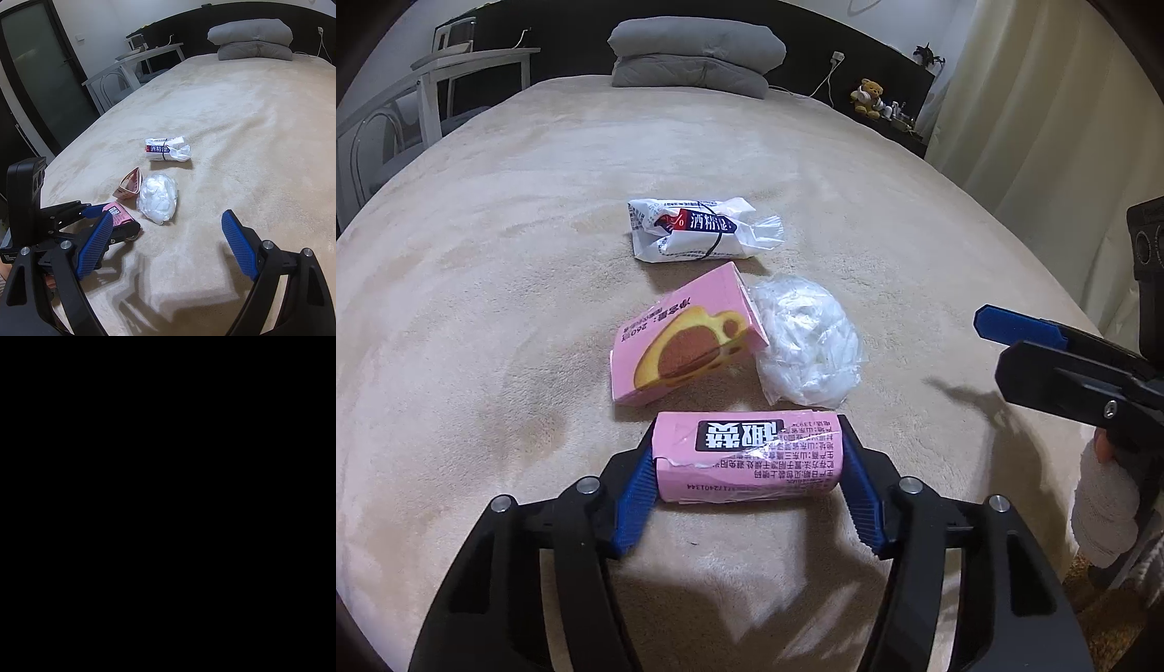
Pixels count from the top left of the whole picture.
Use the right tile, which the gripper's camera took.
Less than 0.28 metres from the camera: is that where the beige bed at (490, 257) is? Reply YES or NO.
YES

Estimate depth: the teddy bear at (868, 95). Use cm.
approx. 135.9 centimetres

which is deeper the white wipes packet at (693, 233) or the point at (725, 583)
the white wipes packet at (693, 233)

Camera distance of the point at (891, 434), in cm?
approx. 14.6 centimetres

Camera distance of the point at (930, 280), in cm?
approx. 25.8 centimetres

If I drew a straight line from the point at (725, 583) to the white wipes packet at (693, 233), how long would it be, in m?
approx. 0.158 metres

